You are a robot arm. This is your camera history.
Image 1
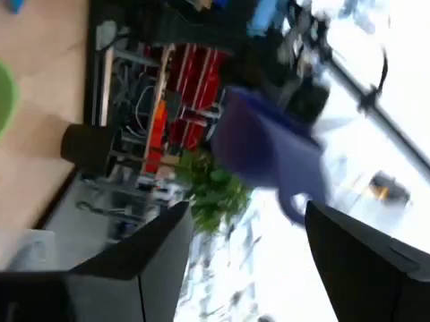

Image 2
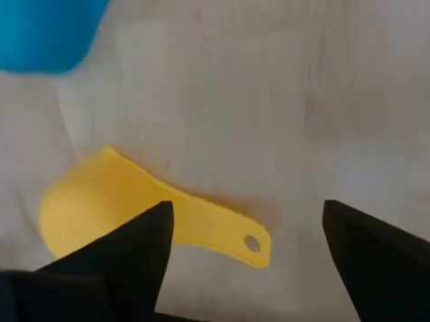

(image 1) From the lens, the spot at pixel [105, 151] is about 0.569 m away.
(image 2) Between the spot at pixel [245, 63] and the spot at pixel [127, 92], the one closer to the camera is the spot at pixel [245, 63].
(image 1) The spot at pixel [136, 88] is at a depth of 3.576 m.
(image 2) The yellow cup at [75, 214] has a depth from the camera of 0.146 m.
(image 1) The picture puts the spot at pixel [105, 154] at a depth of 0.569 m.
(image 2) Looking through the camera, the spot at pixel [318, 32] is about 0.118 m away.
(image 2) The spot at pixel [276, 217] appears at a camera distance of 0.160 m.
